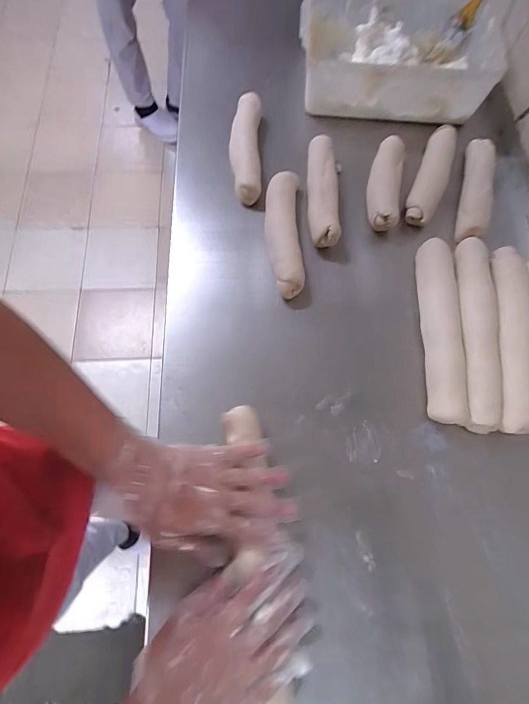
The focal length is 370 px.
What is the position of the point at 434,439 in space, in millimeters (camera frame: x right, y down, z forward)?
(233, 120, 500)

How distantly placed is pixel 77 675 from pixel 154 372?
0.94 meters

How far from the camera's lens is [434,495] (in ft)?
1.57

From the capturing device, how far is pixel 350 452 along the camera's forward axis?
0.49 meters

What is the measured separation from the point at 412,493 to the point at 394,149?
575 mm

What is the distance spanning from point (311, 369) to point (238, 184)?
33.5 centimetres

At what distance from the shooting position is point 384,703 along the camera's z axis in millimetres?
406

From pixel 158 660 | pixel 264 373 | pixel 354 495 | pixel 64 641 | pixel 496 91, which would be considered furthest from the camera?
pixel 64 641

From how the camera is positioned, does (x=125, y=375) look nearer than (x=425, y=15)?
No

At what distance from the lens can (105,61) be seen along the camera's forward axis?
1751 millimetres

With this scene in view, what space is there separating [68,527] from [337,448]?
0.41m

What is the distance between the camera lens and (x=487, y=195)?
1.979 feet

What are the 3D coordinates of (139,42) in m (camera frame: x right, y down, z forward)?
(-0.564, -1.401, 1.651)

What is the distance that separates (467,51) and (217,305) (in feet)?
2.47

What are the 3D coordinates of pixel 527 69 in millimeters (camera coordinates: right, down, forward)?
(472, -508, 656)

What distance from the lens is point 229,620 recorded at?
370 mm

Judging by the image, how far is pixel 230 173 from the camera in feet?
2.04

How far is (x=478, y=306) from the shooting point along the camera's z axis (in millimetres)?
550

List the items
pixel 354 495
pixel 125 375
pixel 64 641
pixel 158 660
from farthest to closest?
pixel 125 375
pixel 64 641
pixel 354 495
pixel 158 660

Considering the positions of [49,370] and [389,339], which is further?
[389,339]

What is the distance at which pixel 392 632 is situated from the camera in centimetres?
42.9

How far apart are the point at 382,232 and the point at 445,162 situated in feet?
0.65

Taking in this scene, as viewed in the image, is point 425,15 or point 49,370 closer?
point 49,370
